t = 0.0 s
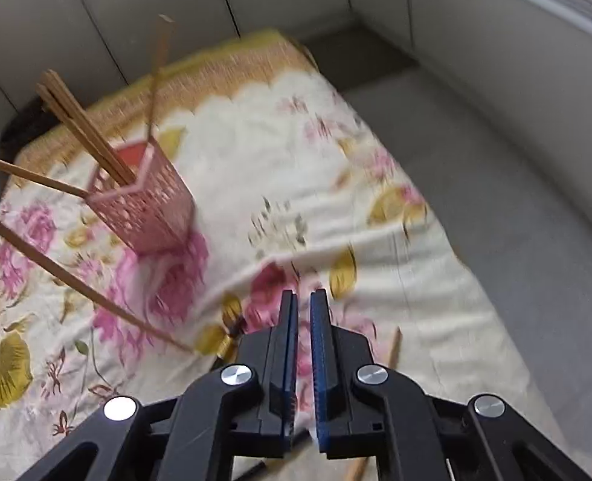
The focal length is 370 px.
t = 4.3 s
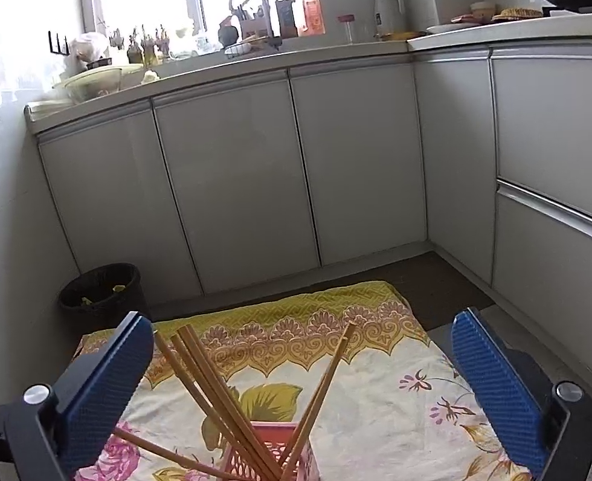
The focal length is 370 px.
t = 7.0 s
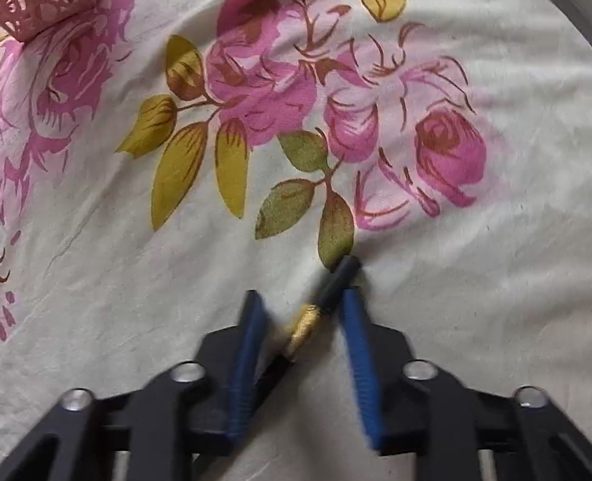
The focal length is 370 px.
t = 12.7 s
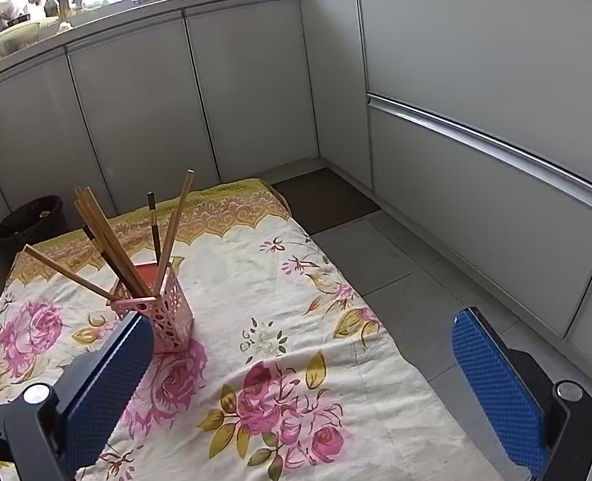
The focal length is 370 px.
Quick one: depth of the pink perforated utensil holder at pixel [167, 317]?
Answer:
Approximately 42.7 cm.
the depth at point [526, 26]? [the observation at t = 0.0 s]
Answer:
Approximately 47.5 cm.
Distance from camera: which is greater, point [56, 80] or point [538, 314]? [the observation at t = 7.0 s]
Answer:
Point [56, 80].
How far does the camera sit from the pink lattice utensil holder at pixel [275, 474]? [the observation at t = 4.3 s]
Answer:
Approximately 31.9 cm.
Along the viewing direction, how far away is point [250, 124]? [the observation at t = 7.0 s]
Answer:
Approximately 14.6 cm.
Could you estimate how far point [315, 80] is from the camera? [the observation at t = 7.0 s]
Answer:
Approximately 14.7 cm.
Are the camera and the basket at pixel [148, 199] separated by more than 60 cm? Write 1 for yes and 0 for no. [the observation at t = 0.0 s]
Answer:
0
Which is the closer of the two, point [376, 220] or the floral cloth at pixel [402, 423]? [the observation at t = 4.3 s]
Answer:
The floral cloth at pixel [402, 423].
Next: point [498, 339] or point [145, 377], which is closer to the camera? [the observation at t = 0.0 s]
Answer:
Point [498, 339].
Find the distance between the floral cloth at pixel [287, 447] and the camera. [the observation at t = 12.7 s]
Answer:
Approximately 33.8 cm.
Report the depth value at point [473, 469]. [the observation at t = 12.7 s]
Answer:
Approximately 27.4 cm.
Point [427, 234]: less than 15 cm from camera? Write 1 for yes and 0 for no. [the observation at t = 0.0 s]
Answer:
0
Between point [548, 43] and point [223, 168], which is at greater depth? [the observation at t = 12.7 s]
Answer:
Point [223, 168].
